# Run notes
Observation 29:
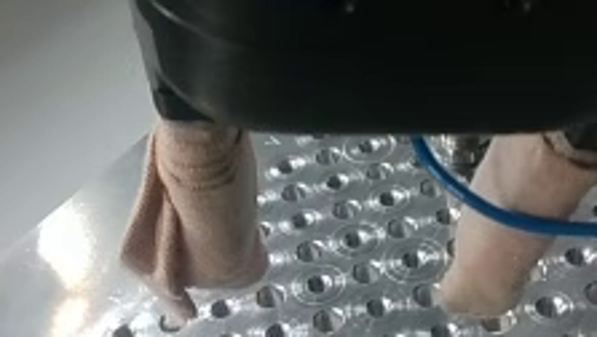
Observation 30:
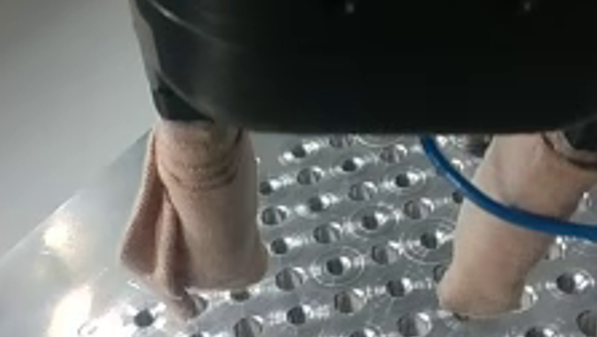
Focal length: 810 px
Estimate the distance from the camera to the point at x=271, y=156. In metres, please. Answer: ~0.277 m.
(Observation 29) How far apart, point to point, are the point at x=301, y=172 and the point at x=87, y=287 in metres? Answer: ~0.078 m.
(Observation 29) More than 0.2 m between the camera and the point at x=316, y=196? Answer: Yep.
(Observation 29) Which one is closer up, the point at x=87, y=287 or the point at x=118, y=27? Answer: The point at x=87, y=287.
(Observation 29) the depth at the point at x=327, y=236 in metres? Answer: ~0.246 m.
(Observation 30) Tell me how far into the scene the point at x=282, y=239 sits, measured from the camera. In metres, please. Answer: ~0.245 m.
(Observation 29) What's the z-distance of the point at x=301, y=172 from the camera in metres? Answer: ~0.272 m.
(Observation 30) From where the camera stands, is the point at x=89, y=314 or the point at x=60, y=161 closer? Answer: The point at x=89, y=314.
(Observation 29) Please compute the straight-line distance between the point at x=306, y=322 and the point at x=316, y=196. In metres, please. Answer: ~0.052 m.
